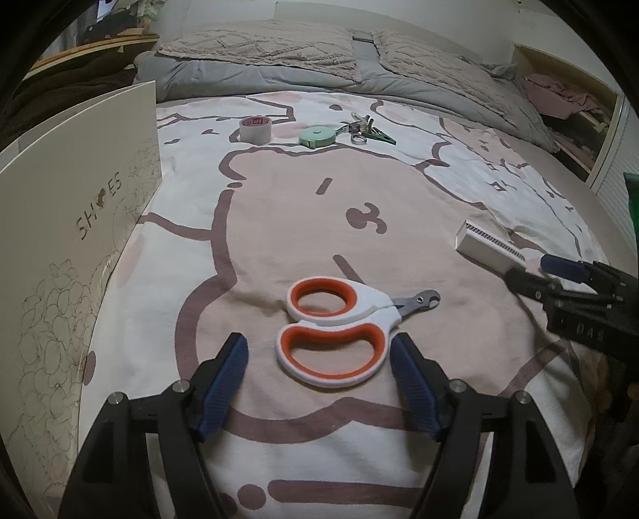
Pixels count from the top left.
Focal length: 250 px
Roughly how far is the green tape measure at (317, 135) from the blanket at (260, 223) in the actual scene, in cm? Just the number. 18.5
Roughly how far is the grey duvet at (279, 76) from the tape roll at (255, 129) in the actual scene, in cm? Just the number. 50.7
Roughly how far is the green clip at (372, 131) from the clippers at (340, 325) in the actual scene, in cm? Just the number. 32.6
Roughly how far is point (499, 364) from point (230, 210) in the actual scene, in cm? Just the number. 21.1
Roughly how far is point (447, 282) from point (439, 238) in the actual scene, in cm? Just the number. 4.5
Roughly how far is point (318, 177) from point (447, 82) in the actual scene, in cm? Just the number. 91.0
